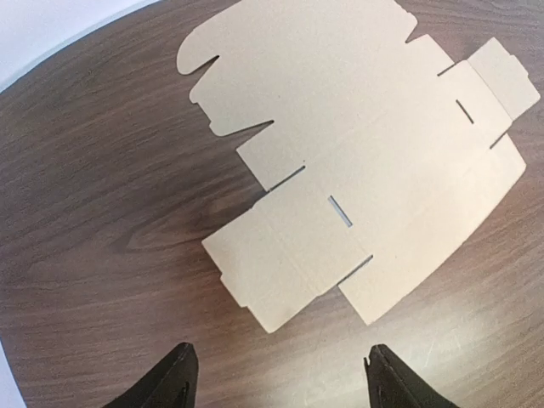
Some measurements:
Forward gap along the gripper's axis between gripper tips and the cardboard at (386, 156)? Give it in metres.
0.174m.
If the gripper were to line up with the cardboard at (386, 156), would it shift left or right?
Right, I think.
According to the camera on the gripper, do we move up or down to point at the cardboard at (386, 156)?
Go up to aim at the cardboard at (386, 156).
